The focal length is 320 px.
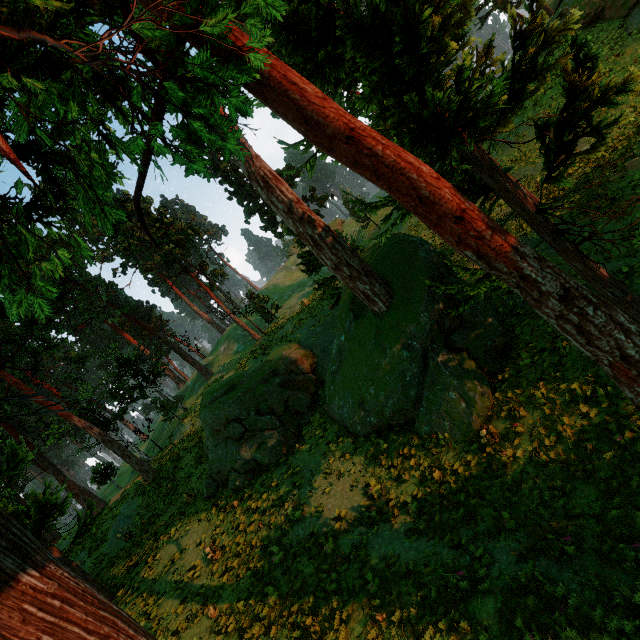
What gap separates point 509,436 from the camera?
1047 cm

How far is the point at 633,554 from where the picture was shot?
6473 mm

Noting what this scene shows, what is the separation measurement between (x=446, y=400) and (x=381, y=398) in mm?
2632

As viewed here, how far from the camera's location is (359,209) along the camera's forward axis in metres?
9.49

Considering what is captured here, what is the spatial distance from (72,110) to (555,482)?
485 inches

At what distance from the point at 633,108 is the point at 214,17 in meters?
31.2

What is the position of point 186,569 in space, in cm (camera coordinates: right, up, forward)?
(-576, -1076, 1380)

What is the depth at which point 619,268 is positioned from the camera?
12062 mm

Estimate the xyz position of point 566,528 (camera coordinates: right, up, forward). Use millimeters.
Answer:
(5892, -4983, 7648)

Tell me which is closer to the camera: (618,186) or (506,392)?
(506,392)

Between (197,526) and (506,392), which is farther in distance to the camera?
(197,526)

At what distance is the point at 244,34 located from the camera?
4.20m

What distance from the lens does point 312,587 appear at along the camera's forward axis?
9.99 metres

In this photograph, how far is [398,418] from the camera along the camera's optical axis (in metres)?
13.5

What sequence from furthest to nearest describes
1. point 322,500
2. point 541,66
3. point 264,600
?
point 322,500 > point 264,600 > point 541,66

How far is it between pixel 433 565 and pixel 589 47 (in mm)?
13991

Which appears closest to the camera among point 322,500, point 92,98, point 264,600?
point 92,98

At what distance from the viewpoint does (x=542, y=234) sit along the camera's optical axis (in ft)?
31.6

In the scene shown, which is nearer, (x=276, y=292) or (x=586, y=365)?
(x=586, y=365)

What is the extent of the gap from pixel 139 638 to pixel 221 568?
9.53m

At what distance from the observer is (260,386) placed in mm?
18297

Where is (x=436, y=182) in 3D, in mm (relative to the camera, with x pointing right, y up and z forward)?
(1534, 1811, 4215)

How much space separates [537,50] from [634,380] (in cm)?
897
